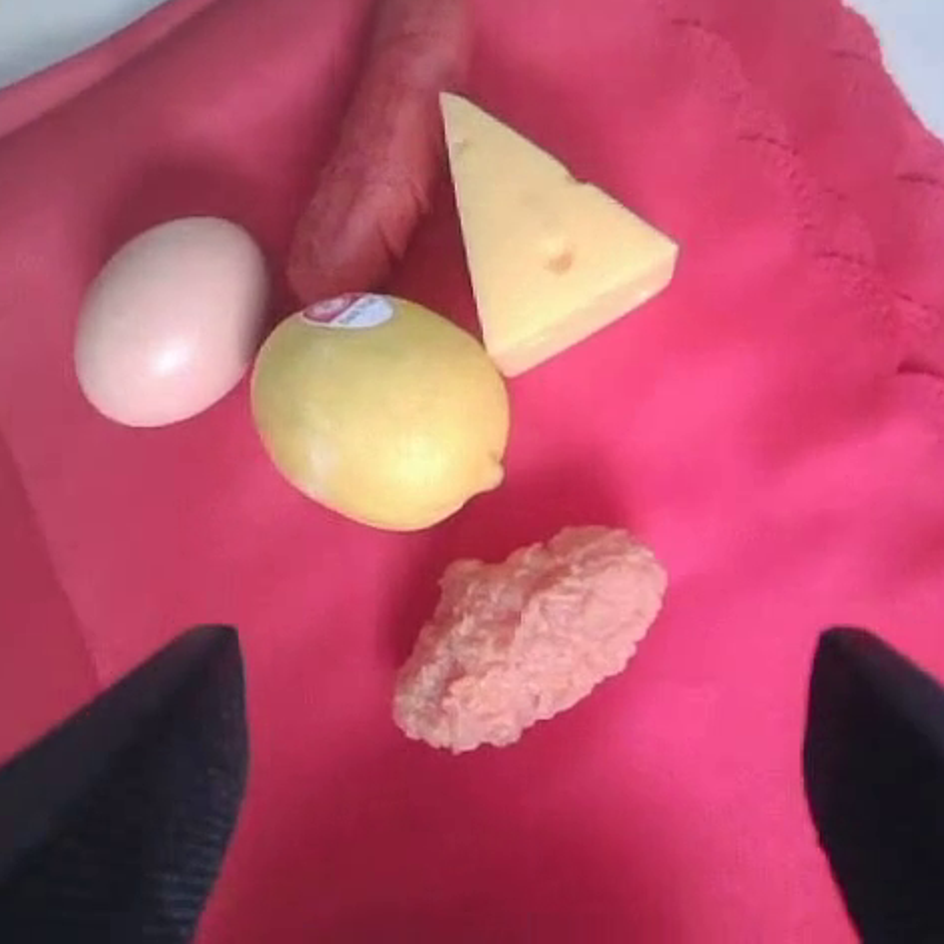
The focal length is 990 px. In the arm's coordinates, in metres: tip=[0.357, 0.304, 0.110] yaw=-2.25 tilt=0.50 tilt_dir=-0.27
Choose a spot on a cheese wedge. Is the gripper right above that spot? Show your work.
Cheese wedge: at (564, 261)
Going straight down, the gripper lands at: (616, 618)
Gap right in the image ≈ -0.013 m
Gap up in the image ≈ 0.081 m
Image right, in the arm's axes = (cos(yaw), sin(yaw)) = (cos(-2.25), sin(-2.25)) = (-0.628, -0.778)
Image up, in the arm's axes = (-sin(yaw), cos(yaw)) = (0.778, -0.628)
Move = gap right × image right + gap up × image up = -0.013 × (-0.628, -0.778) + 0.081 × (0.778, -0.628) = (0.071, -0.041) m
Goal = tip + move = (0.357, 0.304) + (0.071, -0.041) = (0.428, 0.263) m
Length of the move = √(0.071² + (-0.041)²) = 0.082 m
Lined up (within 0.02 m)? 0.082 ≥ 0.02, so no
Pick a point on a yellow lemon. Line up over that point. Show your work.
Yellow lemon: at (377, 401)
Going straight down, the gripper lands at: (616, 618)
Gap right in the image ≈ -0.049 m
Gap up in the image ≈ 0.045 m
Image right, in the arm's axes = (cos(yaw), sin(yaw)) = (cos(-2.25), sin(-2.25)) = (-0.628, -0.778)
Image up, in the arm's axes = (-sin(yaw), cos(yaw)) = (0.778, -0.628)
Move = gap right × image right + gap up × image up = -0.049 × (-0.628, -0.778) + 0.045 × (0.778, -0.628) = (0.066, 0.010) m
Goal = tip + move = (0.357, 0.304) + (0.066, 0.010) = (0.423, 0.314) m
Length of the move = √(0.066² + 0.010²) = 0.067 m
Lined up already (within 0.02 m)? 0.067 ≥ 0.02, so no
